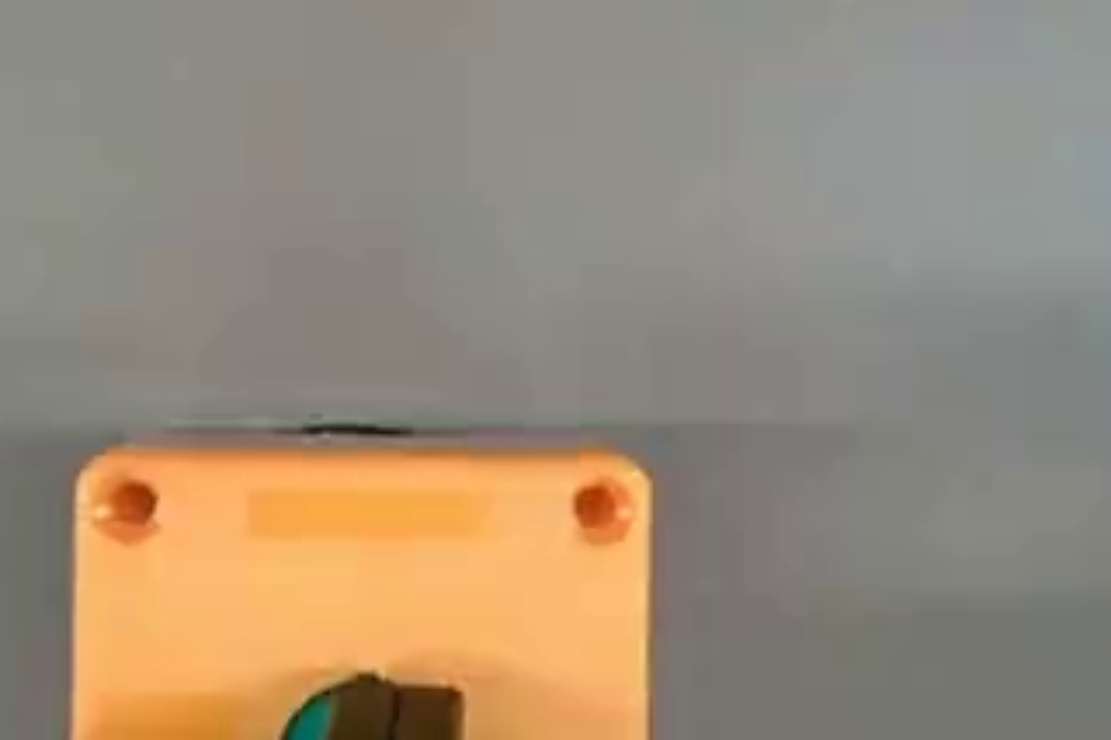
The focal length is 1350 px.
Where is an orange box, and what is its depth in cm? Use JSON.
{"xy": [178, 672], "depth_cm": 17.3}
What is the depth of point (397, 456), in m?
0.177
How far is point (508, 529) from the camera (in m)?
0.176
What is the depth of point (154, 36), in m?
0.233
